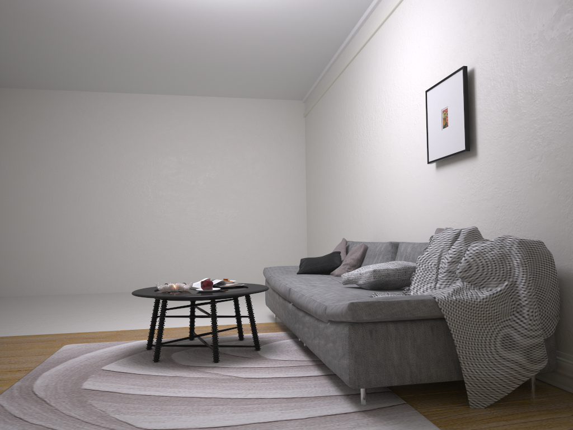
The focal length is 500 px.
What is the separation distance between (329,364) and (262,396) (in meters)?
0.37

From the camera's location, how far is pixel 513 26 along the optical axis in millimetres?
2890

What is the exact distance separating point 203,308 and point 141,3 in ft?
11.1

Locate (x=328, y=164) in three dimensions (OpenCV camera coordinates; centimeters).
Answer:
(32, -73, 708)

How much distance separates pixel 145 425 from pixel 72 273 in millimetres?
6423

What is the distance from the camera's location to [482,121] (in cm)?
322

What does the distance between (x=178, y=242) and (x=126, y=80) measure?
2626mm

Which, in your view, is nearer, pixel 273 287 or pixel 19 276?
pixel 273 287

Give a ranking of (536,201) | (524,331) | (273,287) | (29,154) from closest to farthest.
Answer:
(524,331) → (536,201) → (273,287) → (29,154)

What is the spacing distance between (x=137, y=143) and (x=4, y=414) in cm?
633

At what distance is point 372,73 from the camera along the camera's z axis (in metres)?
5.26

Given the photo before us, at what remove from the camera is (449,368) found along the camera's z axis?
231 centimetres

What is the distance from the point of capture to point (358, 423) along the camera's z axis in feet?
6.76

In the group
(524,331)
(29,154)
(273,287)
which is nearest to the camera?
(524,331)

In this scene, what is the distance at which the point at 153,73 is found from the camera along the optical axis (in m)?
7.15

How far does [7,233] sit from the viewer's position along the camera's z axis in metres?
7.59

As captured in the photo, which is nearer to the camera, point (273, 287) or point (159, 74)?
point (273, 287)

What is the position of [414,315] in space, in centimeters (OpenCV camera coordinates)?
(49, 45, 224)

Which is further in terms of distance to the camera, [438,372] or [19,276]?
[19,276]

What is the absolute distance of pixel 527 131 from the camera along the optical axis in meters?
2.78

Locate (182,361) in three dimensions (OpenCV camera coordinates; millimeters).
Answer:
(-787, 933, 3159)

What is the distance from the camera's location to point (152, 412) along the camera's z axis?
2.23m

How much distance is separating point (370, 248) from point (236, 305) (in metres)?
1.30
